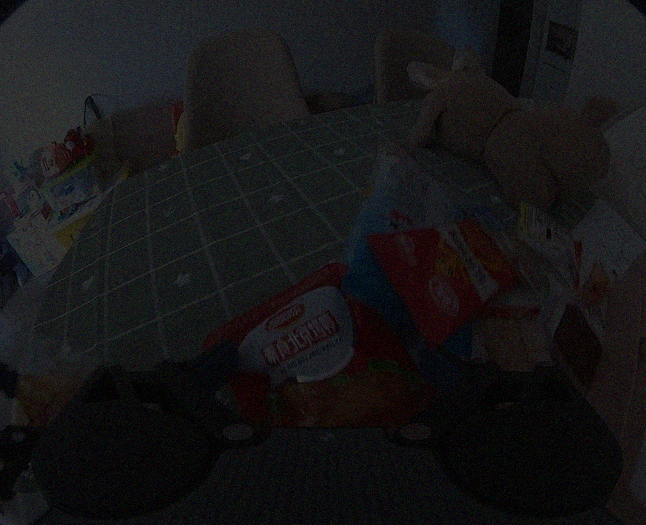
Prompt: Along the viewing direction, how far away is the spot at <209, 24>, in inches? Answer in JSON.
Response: {"value_in": 43.9}

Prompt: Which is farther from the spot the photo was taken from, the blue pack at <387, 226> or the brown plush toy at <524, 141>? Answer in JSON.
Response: {"value": "brown plush toy"}

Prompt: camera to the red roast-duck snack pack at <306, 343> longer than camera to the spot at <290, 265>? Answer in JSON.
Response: {"value": false}

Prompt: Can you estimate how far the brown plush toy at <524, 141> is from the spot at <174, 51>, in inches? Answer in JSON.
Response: {"value_in": 66.9}

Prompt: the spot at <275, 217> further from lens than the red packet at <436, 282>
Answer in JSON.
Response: {"value": true}

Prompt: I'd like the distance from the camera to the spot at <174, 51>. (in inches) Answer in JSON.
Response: {"value_in": 44.4}

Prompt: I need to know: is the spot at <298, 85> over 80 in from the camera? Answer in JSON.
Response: {"value": false}

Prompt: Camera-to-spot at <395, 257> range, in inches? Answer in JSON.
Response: {"value_in": 6.0}

